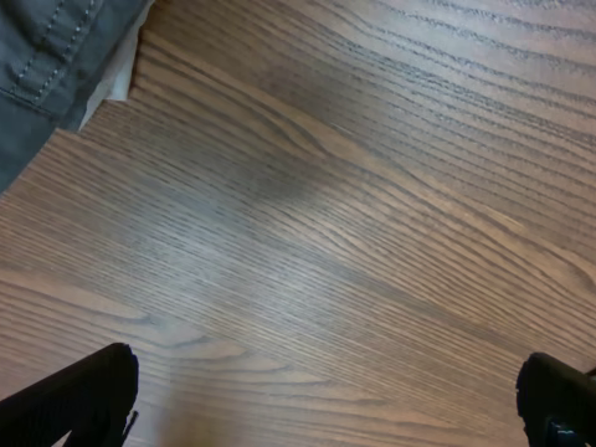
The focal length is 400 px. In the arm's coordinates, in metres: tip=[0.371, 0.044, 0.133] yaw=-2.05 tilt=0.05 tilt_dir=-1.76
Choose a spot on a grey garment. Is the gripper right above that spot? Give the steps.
Grey garment: pixel (21, 50)
Spot straight below the gripper: (317, 177)
Gap right in the picture ≈ -0.089 m
Gap up in the picture ≈ 0.067 m
Picture right, in the arm's axes = (cos(yaw), sin(yaw)) = (cos(-2.05), sin(-2.05)) = (-0.461, -0.887)
Picture up, in the arm's axes = (-sin(yaw), cos(yaw)) = (0.887, -0.461)
Move = gap right × picture right + gap up × picture up = -0.089 × (-0.461, -0.887) + 0.067 × (0.887, -0.461) = (0.100, 0.048) m
New position = tip + move = (0.371, 0.044) + (0.100, 0.048) = (0.471, 0.092) m
Length of the move = √(0.100² + 0.048²) = 0.111 m
Lined up (within 0.02 m)? 0.111 ≥ 0.02, so no
